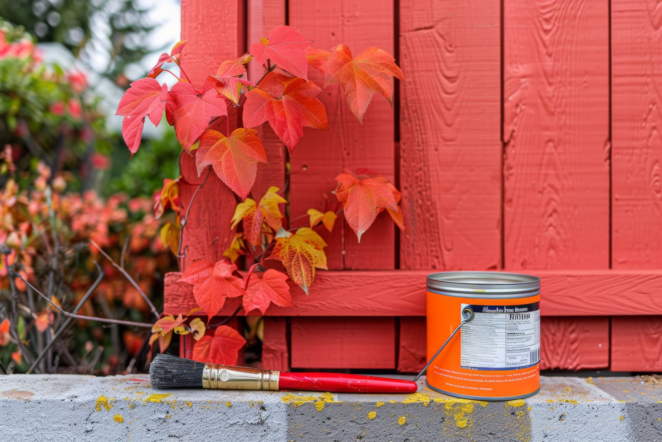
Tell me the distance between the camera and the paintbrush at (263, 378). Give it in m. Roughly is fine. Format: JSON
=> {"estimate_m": 0.52}
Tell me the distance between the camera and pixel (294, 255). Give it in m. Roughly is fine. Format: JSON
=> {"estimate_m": 0.53}
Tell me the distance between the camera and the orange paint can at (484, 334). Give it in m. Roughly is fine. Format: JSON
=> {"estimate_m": 0.48}
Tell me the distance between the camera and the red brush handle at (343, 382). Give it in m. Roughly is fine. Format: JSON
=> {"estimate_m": 0.51}
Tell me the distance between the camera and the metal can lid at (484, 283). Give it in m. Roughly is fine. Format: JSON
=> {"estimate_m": 0.48}
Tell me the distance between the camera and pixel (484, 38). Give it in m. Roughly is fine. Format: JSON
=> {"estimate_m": 0.57}
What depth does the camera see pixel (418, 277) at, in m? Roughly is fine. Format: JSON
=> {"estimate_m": 0.56}
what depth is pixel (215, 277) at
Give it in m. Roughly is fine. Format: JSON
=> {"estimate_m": 0.52}
